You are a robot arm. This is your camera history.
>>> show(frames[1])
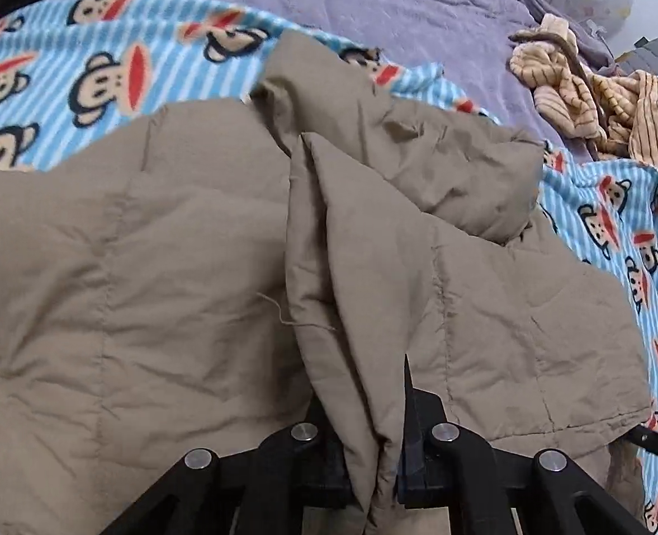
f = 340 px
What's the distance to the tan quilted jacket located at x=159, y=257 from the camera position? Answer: 5.2 inches
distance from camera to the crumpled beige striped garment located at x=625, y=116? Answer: 16.8 inches
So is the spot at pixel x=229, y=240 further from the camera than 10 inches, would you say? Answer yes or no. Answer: No
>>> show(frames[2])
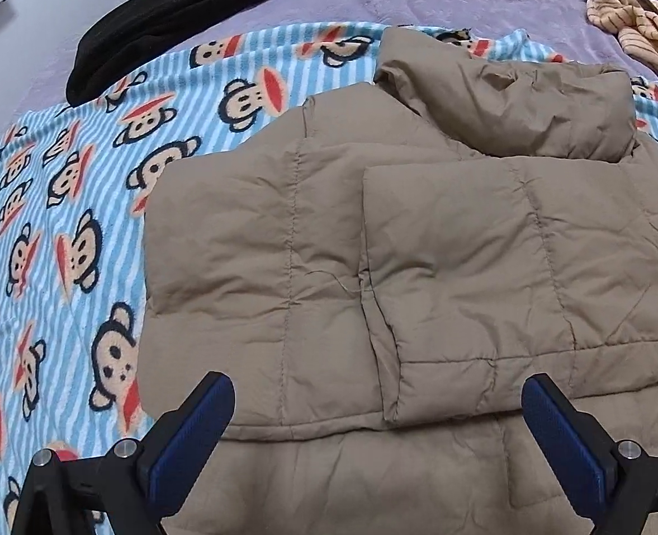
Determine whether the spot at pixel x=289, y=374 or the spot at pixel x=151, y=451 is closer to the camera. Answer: The spot at pixel x=151, y=451
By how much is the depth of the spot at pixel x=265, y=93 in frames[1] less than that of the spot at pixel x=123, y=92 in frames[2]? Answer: 5.7 inches
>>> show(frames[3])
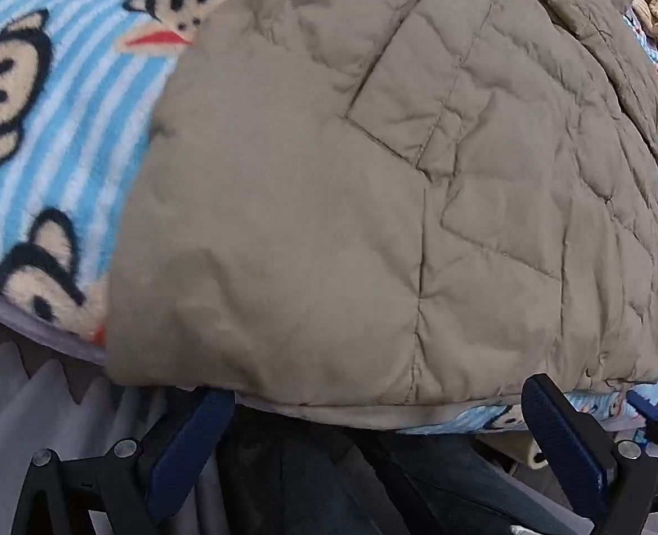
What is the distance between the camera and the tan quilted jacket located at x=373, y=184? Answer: 4.9 inches
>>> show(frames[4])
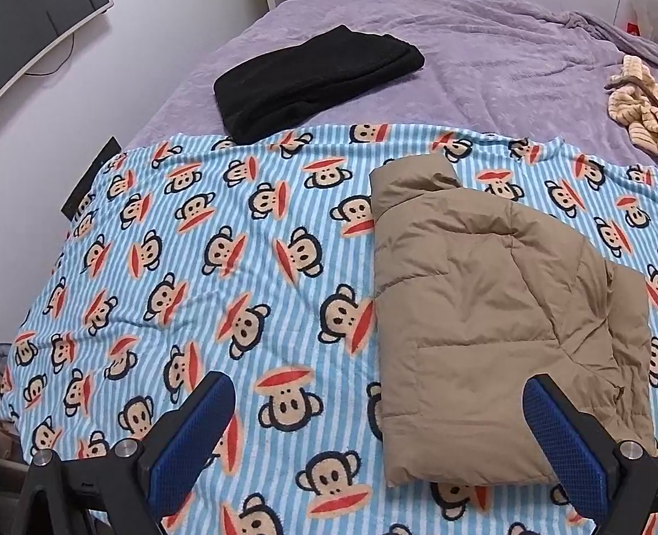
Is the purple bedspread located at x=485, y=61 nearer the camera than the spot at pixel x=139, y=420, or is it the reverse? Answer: The spot at pixel x=139, y=420
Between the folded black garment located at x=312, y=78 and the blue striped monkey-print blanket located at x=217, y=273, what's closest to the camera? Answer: The blue striped monkey-print blanket
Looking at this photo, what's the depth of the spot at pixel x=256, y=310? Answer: 17.3 inches
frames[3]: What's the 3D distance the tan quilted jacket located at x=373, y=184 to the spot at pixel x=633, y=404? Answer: 17.7 inches
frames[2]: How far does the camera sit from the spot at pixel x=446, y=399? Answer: 5.5 inches
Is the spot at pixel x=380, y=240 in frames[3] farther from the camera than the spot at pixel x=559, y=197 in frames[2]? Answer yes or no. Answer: No
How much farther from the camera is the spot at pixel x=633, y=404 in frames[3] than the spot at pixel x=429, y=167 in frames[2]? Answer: 4.1 inches
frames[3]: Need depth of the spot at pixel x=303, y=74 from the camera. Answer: 4.6 inches
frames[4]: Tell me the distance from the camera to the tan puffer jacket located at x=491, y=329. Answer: 10.7 inches
